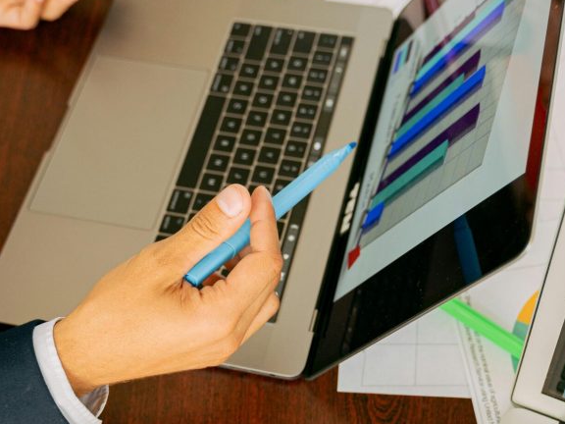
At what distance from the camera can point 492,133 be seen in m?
0.58

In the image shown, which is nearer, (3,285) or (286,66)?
(3,285)

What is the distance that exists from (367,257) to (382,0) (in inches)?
15.4

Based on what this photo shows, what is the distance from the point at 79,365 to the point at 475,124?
364 millimetres

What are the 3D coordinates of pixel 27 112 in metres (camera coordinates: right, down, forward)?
(-0.30, -0.12, 0.88)

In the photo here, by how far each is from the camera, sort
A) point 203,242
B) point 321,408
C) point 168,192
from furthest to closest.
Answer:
point 168,192, point 321,408, point 203,242

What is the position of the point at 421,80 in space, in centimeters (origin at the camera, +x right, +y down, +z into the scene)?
(14, -13, 76)

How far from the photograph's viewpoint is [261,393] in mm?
682

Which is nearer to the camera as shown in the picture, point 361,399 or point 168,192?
point 361,399

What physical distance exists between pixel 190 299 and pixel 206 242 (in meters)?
0.05

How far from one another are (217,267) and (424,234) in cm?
16

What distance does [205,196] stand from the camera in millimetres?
788

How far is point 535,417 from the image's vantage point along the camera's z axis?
58 cm

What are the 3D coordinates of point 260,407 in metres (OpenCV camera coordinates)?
(-0.02, 0.17, 0.67)

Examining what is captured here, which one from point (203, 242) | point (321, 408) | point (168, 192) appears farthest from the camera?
point (168, 192)

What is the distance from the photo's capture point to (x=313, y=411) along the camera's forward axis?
0.67m

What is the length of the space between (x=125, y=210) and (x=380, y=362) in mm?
298

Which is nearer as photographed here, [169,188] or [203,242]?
[203,242]

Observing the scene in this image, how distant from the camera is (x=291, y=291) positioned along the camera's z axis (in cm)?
71

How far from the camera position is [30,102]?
891mm

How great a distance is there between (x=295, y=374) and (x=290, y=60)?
0.38 meters

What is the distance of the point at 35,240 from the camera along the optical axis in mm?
774

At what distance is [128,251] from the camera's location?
0.76 metres
